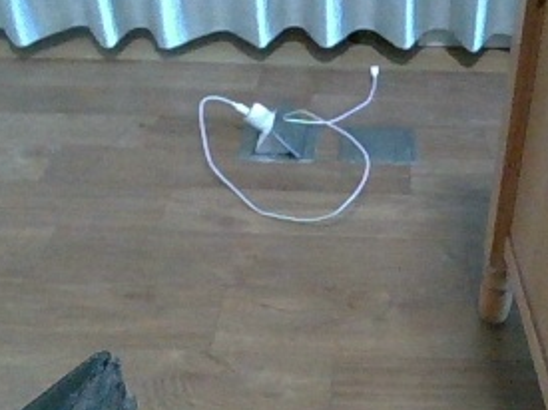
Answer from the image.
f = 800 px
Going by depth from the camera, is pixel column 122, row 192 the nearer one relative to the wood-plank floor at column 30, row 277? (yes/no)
No.
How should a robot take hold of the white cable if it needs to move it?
Grip it gently near one of its connectors and avoid yanking or sharply bending the cord.
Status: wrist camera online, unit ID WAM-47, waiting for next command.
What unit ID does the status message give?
WAM-47
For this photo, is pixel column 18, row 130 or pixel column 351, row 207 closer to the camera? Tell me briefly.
That's pixel column 351, row 207.
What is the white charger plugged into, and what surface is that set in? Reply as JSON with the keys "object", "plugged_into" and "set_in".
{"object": "white charger", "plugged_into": "outlet box", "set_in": "floor"}
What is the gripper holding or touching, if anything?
Nothing that can be seen
